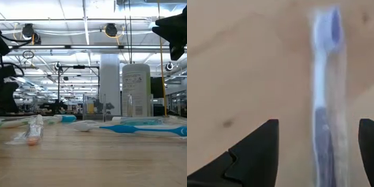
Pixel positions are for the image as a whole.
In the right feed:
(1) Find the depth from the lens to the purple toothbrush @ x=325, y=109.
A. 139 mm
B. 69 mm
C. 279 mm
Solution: A.
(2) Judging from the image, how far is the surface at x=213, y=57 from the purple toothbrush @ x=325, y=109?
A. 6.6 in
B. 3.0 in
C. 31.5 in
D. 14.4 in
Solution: B.
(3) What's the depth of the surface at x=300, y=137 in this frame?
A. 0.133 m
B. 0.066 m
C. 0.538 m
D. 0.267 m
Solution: A.
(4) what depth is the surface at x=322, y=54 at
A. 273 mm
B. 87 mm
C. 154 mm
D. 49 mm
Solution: C.
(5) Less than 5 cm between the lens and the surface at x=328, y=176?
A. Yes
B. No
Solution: B.
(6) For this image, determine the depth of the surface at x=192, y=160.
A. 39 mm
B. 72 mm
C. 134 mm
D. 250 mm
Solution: C.
